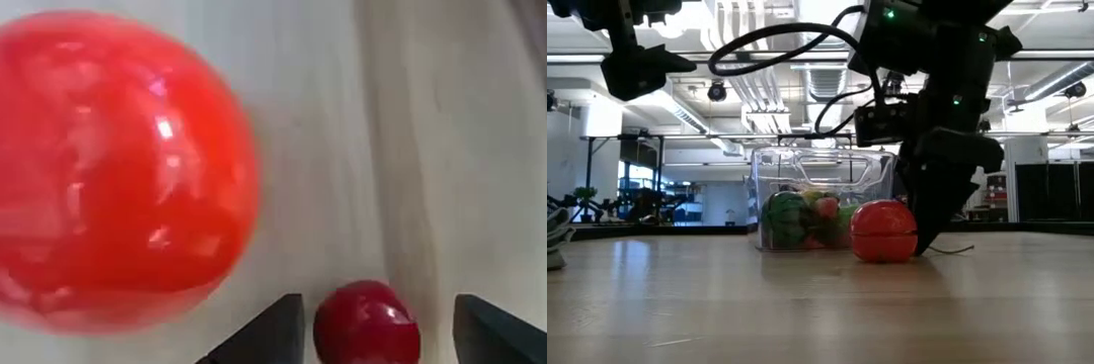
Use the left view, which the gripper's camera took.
the red toy tomato at (72, 170) up/down offset (gripper frame) (cm; count up as positive): +4.1
L/R offset to the small dark-red cherry at (366, 332) (cm; positive means right): -0.6
the red toy tomato at (72, 170) offset left or right (cm; count right as positive): -4.7
